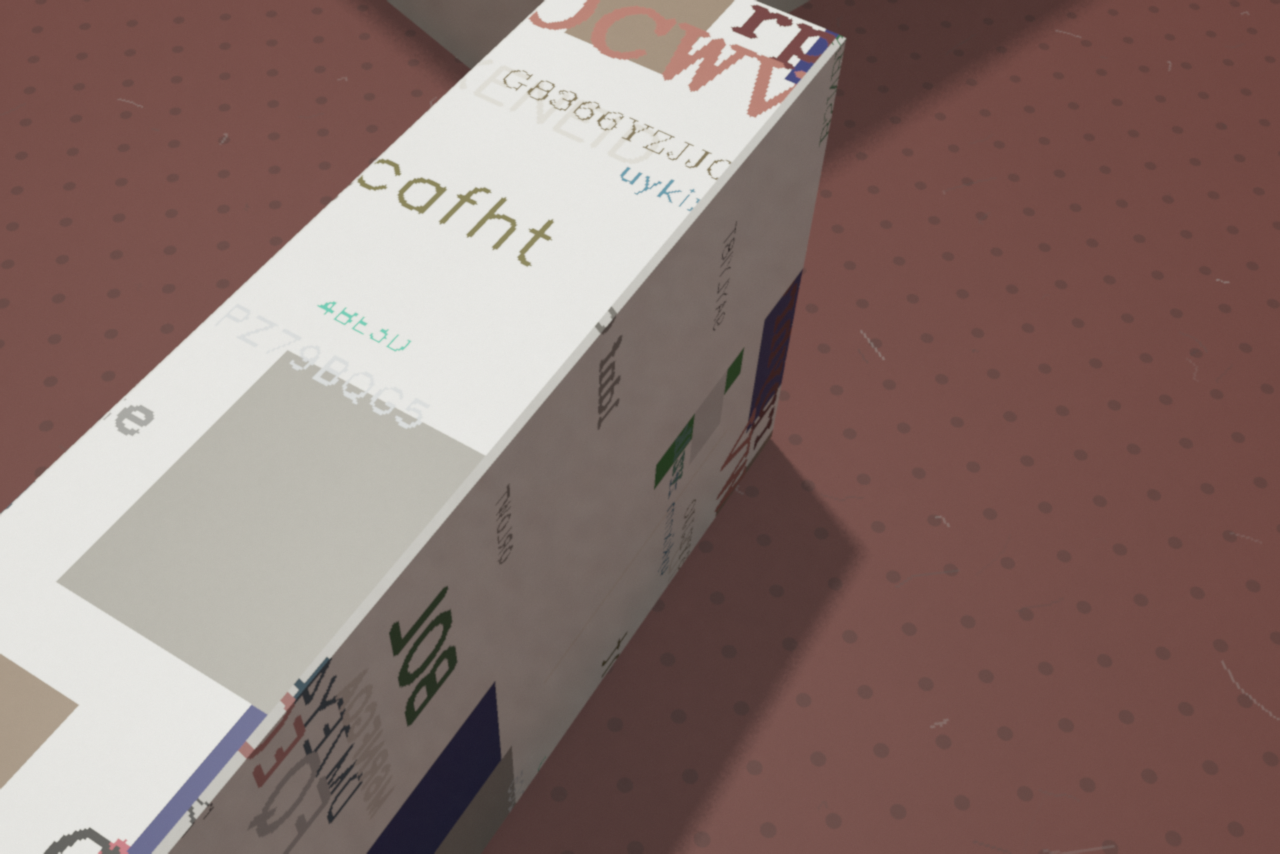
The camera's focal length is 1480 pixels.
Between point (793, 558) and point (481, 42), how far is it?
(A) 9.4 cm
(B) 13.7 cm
B
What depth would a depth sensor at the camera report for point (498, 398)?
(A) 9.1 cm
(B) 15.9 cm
B
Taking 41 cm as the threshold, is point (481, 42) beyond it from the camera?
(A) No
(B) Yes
A
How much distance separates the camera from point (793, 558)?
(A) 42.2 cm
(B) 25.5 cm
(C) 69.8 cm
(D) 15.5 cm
B
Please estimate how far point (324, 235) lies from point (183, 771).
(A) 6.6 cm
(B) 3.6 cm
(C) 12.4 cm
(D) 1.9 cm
A
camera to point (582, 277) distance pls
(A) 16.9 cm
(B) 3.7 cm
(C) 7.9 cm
A
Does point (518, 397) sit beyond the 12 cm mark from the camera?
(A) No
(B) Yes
B
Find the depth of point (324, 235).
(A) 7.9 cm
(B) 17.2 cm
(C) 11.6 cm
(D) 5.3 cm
B
